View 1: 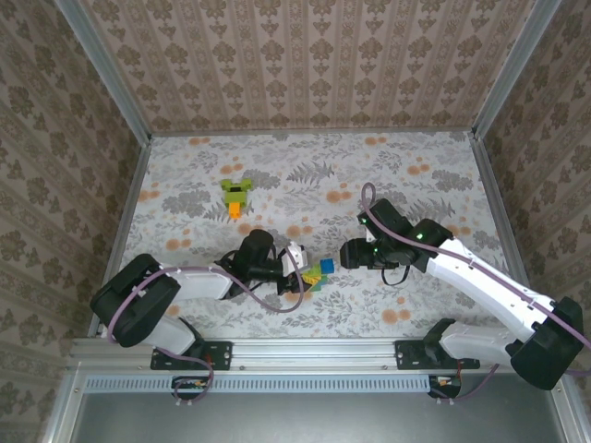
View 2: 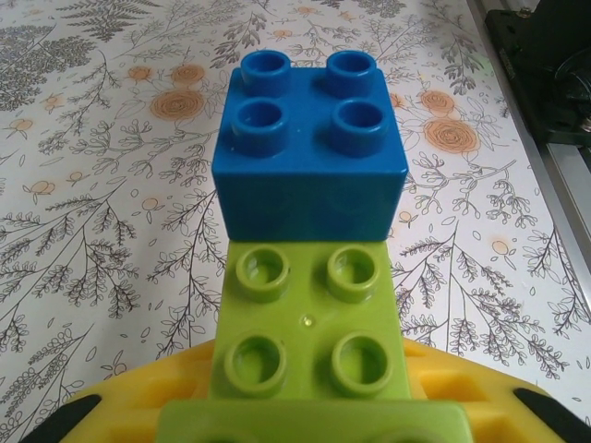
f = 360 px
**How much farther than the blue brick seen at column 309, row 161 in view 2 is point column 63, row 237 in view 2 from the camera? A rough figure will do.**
about 13 centimetres

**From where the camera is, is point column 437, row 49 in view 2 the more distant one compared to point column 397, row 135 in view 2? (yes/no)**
yes

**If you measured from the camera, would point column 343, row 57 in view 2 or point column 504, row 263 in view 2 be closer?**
point column 343, row 57 in view 2

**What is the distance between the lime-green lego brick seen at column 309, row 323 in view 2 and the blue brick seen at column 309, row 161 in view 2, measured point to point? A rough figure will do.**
about 3 centimetres

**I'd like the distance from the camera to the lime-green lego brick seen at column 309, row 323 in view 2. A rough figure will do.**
about 6 centimetres

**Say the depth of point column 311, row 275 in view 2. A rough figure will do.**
about 7 centimetres

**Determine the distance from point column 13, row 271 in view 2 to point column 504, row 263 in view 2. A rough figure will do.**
about 26 centimetres

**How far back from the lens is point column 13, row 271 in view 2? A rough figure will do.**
about 18 centimetres

